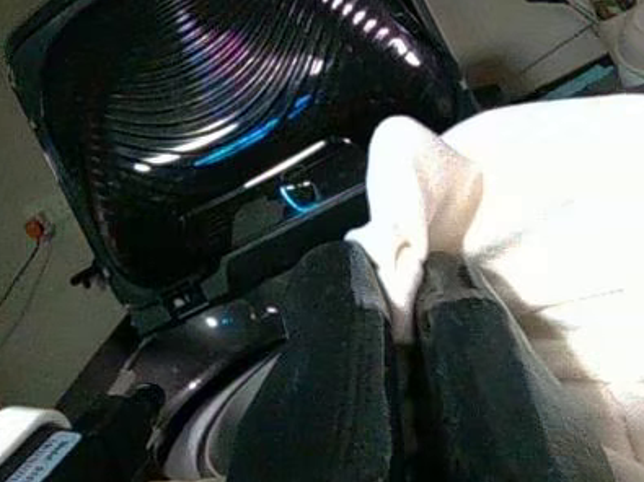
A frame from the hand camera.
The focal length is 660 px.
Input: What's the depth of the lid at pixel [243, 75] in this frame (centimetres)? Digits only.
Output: 69.8
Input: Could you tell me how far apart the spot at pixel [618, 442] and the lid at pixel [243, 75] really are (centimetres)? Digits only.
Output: 65.6
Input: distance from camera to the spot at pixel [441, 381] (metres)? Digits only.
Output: 0.067
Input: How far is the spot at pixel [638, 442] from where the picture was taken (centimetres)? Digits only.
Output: 8.6
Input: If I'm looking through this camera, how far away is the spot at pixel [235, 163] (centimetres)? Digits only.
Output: 71.3
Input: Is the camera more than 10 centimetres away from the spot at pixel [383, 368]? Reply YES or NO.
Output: NO
